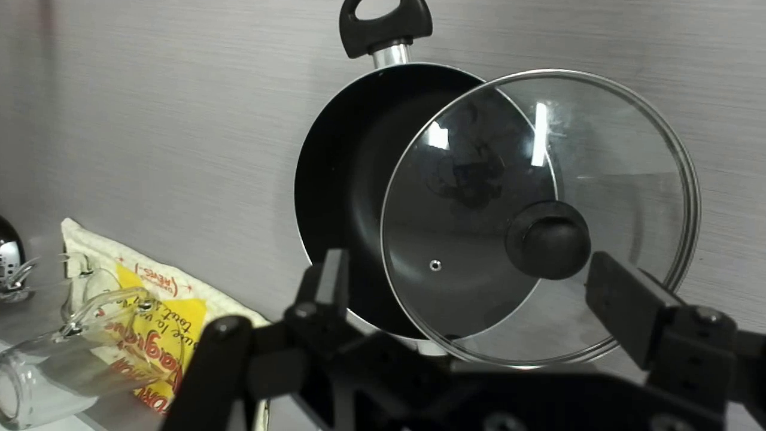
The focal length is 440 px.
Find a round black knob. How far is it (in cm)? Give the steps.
Pixel: (546, 235)
Opposite edges: (548, 201), (548, 278)
Size in pixels = 278 - 201 = 77 px
Actual size ≈ 5.5 cm
Distance from the camera = focal length * actual size / size in pixels = 440 * 5.5 / 77 = 31.4 cm
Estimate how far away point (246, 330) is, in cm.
10.5
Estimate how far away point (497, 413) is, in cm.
7.5
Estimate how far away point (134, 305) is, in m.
0.739
